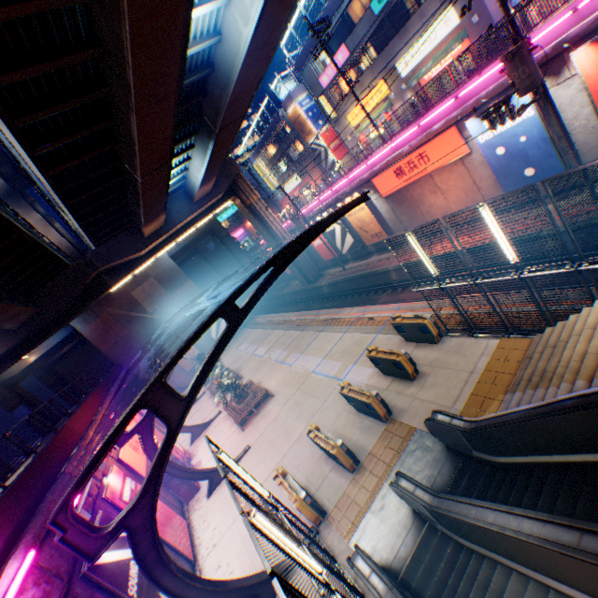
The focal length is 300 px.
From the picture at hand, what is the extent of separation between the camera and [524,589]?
4.75m

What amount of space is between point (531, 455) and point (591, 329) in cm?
336

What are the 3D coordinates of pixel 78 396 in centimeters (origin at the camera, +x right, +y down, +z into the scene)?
(-3376, 1498, 4588)

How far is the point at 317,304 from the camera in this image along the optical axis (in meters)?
31.1

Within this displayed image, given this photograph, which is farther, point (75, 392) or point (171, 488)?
point (75, 392)

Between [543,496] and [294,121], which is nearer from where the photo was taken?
[543,496]

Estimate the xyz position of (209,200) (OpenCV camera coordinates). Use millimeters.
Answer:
(-8468, -9355, 28375)

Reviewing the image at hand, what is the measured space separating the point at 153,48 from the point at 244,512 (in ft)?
38.9

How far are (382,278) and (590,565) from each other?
71.1ft

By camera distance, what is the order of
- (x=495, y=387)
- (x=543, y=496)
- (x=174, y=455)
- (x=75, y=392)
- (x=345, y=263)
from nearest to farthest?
(x=543, y=496) → (x=495, y=387) → (x=174, y=455) → (x=345, y=263) → (x=75, y=392)

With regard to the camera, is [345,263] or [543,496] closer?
[543,496]

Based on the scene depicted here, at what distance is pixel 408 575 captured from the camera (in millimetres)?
6875

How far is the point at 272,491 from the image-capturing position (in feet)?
39.4

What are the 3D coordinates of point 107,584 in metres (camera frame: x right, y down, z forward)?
(-4.73, 7.07, 7.41)

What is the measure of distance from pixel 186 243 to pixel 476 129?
1387 inches

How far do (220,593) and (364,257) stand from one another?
81.1 ft

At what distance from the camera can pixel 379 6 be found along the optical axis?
23297mm

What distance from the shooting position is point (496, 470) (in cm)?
735

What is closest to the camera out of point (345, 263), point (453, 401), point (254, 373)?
point (453, 401)

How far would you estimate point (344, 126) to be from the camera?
1292 inches

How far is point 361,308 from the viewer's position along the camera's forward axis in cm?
2002

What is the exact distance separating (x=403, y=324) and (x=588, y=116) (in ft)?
37.2

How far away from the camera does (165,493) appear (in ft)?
48.2
